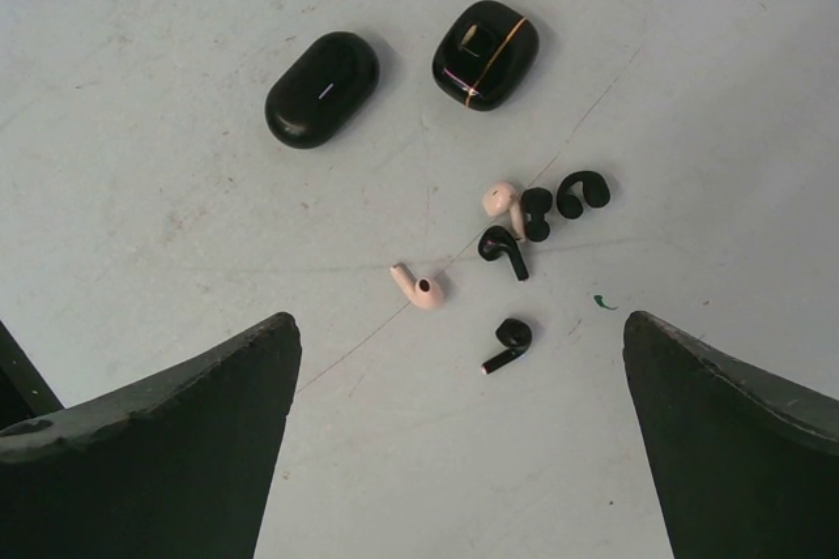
(1) Exercise: find the lateral displacement from the fingertips to the cream earbud at x=422, y=291.
Solution: left: 1.8 cm
(2) remaining fingertip advance to the cream earbud at x=422, y=291?
Solution: about 8.0 cm
